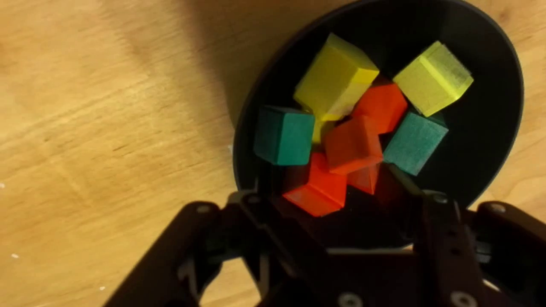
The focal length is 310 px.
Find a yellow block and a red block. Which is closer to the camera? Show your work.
Yellow block: pixel (435, 80), depth ≈ 17.9 cm
Red block: pixel (317, 196), depth ≈ 20.9 cm
Comparison: 17.9 < 20.9
Closer to the camera: yellow block
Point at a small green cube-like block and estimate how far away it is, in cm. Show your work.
Position in the image: (285, 125)
Opposite edges: (255, 133), (311, 140)
Apparent size = √((311 − 255)² + (140 − 133)²) = 56 px
True size ≈ 3.6 cm
Distance from the camera = focal length × true size ÷ apparent size = 310 × 3.6 ÷ 56 = 19.9 cm
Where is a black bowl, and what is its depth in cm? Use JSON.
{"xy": [395, 27], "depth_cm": 18.8}
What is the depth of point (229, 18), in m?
0.198
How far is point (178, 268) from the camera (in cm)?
8.5
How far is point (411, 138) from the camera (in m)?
0.210
